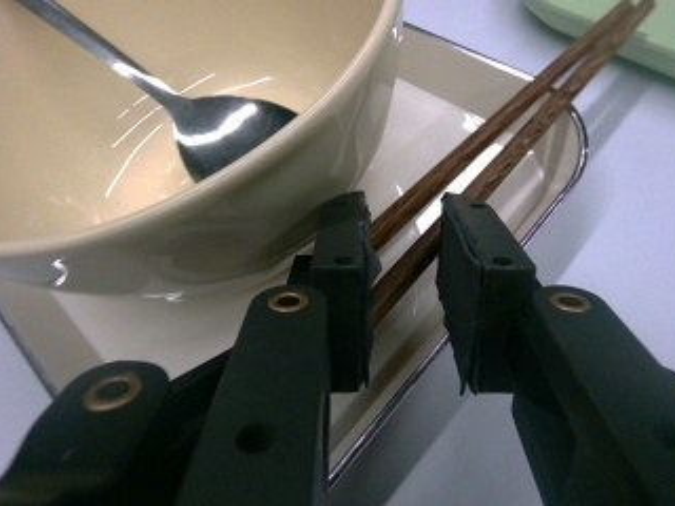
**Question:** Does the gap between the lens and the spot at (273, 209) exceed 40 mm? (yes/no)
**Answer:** yes

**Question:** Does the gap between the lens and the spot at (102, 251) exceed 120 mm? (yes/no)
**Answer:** no

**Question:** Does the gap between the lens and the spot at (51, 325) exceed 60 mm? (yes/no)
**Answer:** yes

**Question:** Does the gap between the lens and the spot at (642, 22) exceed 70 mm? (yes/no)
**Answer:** yes

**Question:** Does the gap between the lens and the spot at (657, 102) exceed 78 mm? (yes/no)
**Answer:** yes

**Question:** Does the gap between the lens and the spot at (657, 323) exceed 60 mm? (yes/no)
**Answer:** yes

